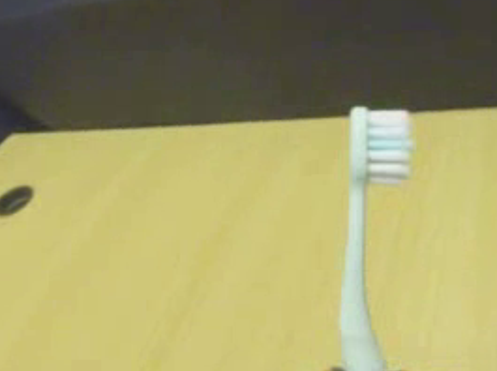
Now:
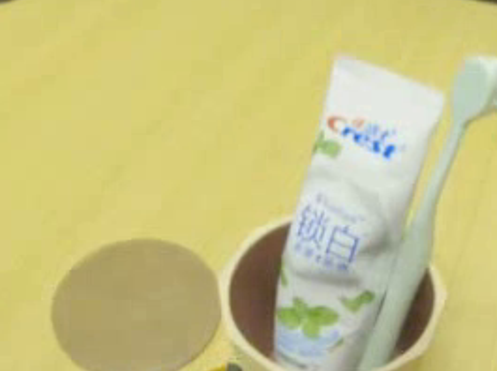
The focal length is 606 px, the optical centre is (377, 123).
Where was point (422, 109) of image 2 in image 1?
moved
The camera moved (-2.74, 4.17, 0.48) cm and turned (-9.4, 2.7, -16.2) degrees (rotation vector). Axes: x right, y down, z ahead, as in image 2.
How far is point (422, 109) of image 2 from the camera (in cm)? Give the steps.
In image 1: it moved, so can't triangulate
Estimated depth ~ 17.7 cm
